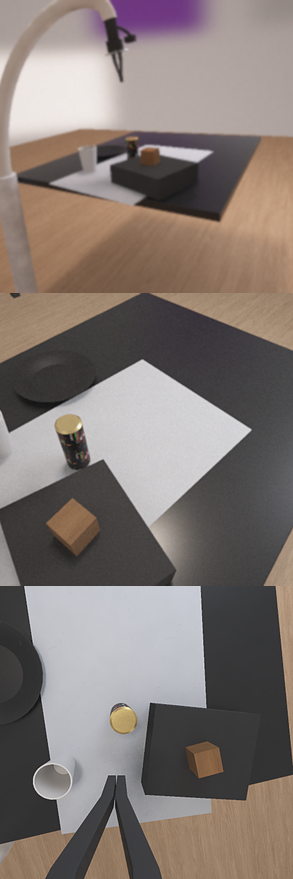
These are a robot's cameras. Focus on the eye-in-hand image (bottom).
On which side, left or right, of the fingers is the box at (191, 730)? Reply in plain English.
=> In this image, the box at (191, 730) sits on the gripper's right.
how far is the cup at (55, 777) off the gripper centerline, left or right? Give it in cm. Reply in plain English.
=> Measured left/right from the fingertips, the cup at (55, 777) sits 16.9 cm left.
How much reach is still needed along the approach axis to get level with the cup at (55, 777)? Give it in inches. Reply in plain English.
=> In the gripper's forward direction, the gap from the tips to the cup at (55, 777) measures 12.4 in.
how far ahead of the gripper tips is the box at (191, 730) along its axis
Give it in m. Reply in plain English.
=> The approach-axis offset between the TCP and the box at (191, 730) is 0.307 m.
